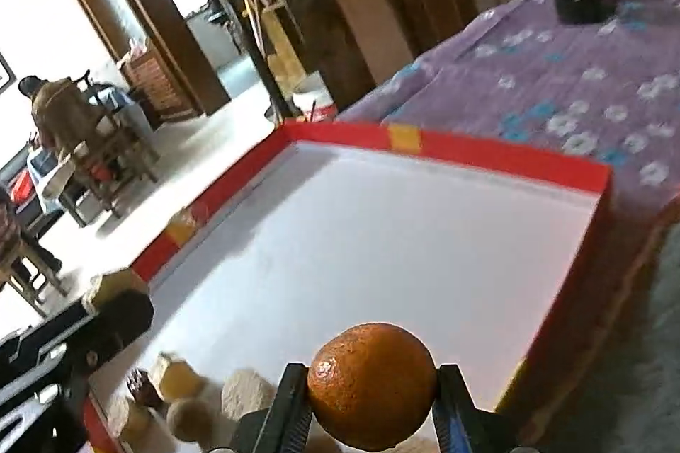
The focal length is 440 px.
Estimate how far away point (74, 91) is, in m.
2.331
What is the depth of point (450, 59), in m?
0.401
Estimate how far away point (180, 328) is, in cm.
25.1
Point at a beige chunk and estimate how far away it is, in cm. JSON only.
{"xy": [245, 391], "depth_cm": 18.2}
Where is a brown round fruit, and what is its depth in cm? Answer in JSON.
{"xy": [371, 382], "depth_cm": 10.1}
